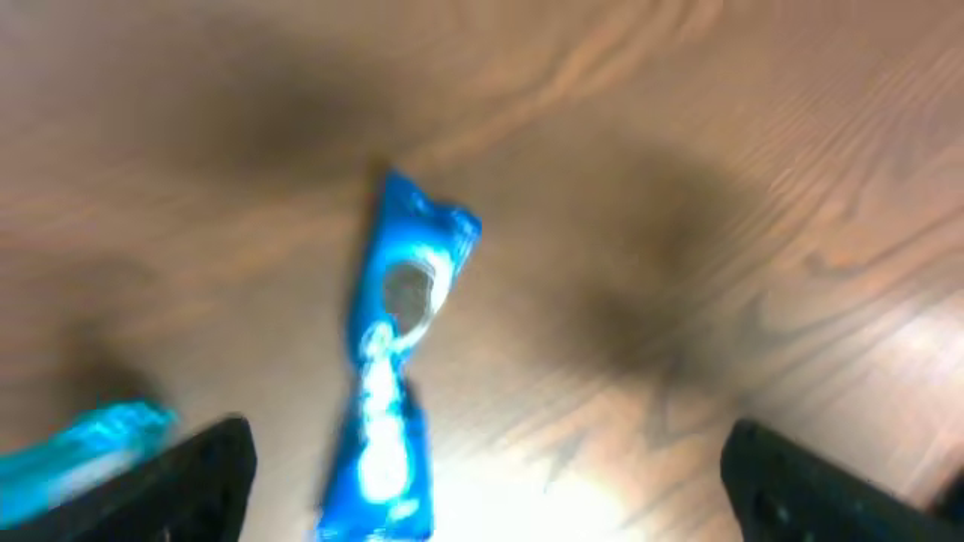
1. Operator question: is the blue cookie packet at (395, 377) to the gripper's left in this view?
Yep.
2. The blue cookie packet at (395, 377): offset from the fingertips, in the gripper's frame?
4.5 cm left, then 8.5 cm down, then 12.8 cm forward.
